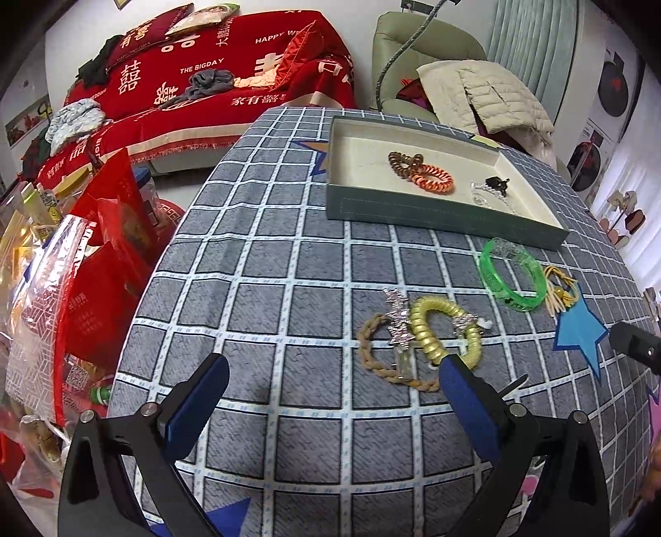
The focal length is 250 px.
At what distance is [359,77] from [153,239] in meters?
1.575

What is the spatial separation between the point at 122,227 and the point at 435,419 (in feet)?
1.696

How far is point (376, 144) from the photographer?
32.5 cm

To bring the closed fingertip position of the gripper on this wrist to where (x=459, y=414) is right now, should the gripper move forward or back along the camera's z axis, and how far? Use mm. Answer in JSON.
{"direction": "back", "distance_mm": 49}

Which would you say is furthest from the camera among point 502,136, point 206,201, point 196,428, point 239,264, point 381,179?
point 502,136

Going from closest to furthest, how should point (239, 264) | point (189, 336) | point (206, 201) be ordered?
point (189, 336) < point (239, 264) < point (206, 201)

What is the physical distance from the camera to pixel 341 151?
0.297 meters

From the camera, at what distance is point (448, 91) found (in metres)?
0.607

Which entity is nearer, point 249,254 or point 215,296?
point 215,296

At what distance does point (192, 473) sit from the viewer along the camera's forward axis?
92mm

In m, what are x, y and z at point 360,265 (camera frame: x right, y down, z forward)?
(0.020, -0.012, 0.186)

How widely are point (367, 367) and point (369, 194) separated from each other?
130mm

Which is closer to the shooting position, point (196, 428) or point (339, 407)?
point (196, 428)

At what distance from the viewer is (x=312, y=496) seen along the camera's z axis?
94 mm

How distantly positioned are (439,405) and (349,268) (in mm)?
112

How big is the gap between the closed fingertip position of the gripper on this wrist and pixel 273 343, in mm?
38

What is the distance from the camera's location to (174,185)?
1.144 metres

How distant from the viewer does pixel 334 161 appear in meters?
0.272

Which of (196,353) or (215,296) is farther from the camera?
(215,296)

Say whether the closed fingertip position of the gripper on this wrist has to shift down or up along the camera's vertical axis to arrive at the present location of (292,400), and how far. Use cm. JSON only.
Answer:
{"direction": "down", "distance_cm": 2.9}

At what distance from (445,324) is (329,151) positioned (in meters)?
0.194

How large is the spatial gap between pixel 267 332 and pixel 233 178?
0.629 feet

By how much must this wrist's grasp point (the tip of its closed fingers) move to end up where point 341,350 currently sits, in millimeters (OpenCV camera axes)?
(5, 5, 16)

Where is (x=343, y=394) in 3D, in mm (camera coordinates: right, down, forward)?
(6, 61, 130)

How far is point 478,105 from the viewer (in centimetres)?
55.2

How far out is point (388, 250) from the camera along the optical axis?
0.197 m

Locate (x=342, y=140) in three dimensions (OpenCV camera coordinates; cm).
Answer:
(1.3, -20.3, 32.2)
